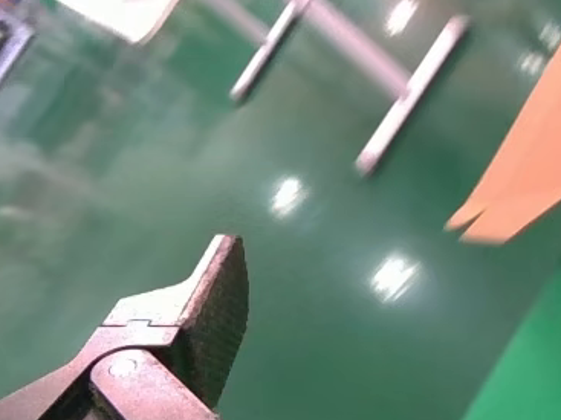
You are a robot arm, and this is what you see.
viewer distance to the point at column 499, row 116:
1.47 meters
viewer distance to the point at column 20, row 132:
4.01 meters
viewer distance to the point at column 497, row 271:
1.31 meters
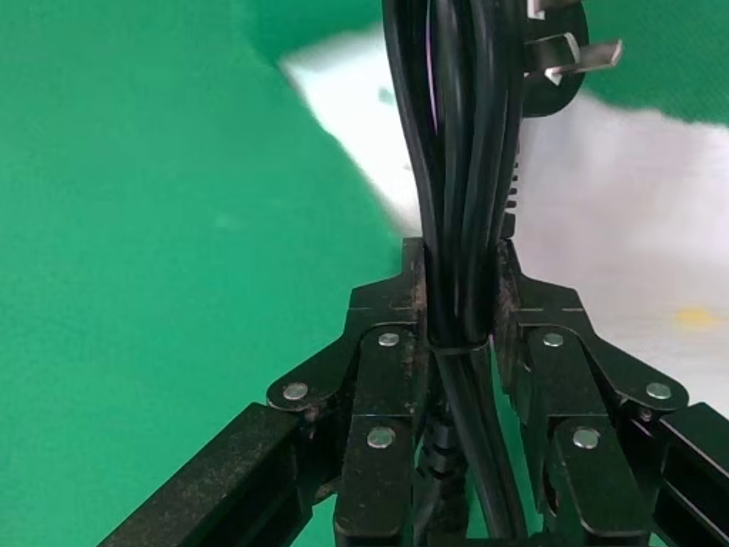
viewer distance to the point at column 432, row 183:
0.15 meters
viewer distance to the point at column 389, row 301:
0.14 meters
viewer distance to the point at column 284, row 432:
0.10 meters
